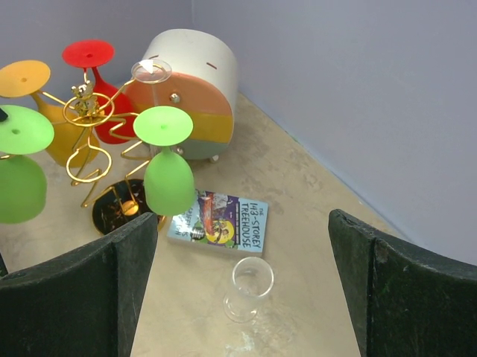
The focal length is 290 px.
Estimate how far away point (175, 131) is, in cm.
38.0
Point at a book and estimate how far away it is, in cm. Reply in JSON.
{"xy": [227, 223], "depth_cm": 62.8}
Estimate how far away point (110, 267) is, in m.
0.098
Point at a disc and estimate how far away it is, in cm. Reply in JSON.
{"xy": [162, 126], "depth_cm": 38.3}
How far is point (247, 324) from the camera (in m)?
0.539
